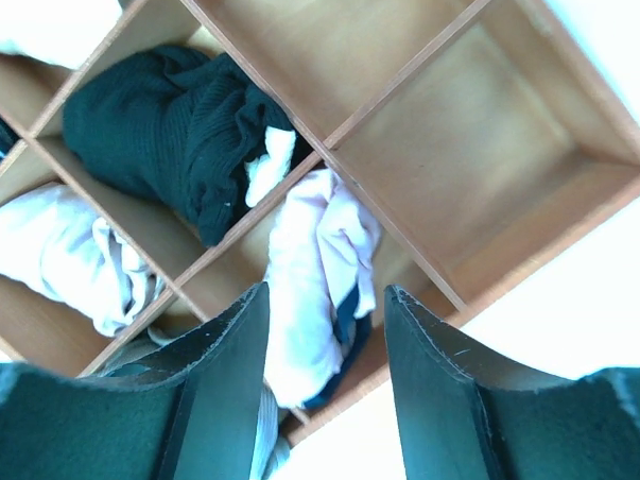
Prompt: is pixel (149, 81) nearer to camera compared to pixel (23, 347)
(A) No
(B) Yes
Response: (B) Yes

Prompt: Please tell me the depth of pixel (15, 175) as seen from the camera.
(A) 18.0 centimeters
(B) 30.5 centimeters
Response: (A) 18.0 centimeters

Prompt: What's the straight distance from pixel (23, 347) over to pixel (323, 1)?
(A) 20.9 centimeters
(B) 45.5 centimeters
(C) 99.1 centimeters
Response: (A) 20.9 centimeters

